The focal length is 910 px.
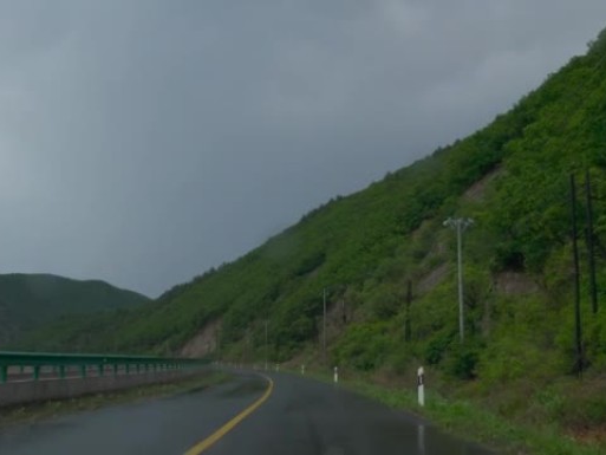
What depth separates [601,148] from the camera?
37265mm

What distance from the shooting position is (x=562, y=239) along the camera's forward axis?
3595 cm

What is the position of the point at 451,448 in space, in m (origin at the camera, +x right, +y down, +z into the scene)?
(2.27, 3.38, 13.85)

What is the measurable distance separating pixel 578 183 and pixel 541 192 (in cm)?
289

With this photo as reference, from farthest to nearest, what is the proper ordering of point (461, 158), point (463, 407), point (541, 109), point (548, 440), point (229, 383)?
point (461, 158)
point (541, 109)
point (229, 383)
point (463, 407)
point (548, 440)

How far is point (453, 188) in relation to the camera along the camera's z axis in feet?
250

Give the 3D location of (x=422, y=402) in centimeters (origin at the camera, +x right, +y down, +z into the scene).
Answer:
(319, 468, 2429)

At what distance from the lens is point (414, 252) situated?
74915 mm

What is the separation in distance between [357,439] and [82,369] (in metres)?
15.5

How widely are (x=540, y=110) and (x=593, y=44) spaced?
5.47m

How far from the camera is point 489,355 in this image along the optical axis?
33691 mm

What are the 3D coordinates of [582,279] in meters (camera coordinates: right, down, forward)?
(9.37, 1.74, 30.14)

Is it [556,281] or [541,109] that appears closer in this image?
[556,281]

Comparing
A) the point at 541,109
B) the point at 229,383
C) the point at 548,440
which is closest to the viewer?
the point at 548,440

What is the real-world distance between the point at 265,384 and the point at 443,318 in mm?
12190

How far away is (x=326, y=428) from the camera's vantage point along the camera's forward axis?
1698cm

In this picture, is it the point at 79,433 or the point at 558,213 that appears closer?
the point at 79,433

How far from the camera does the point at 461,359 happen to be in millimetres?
36253

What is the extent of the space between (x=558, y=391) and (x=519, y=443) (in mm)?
7063

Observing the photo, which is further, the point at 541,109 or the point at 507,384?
the point at 541,109

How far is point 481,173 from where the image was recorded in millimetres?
72309

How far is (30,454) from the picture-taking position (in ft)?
40.9

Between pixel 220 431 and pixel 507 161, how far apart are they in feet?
147
